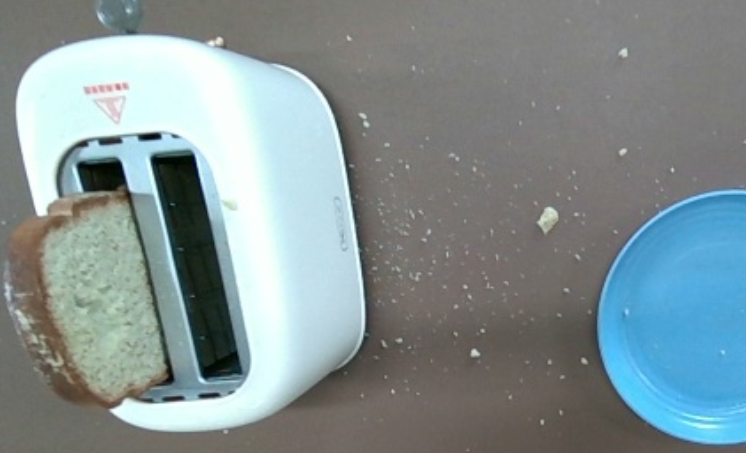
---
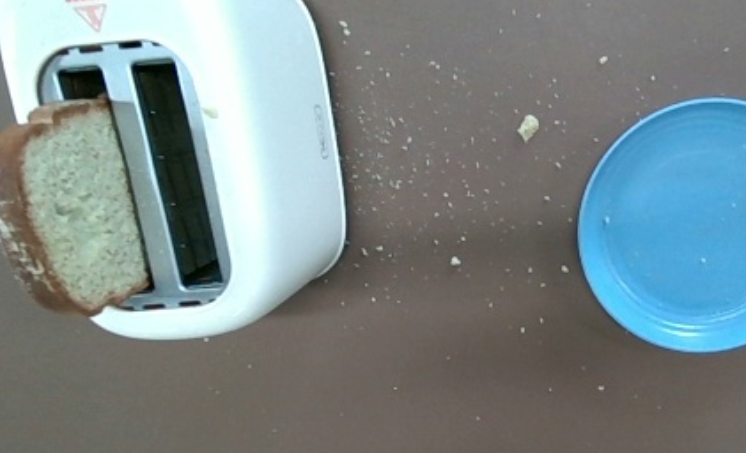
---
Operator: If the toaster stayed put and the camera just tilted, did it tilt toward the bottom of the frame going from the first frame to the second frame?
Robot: Yes.
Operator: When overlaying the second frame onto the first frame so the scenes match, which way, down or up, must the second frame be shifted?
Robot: Down.
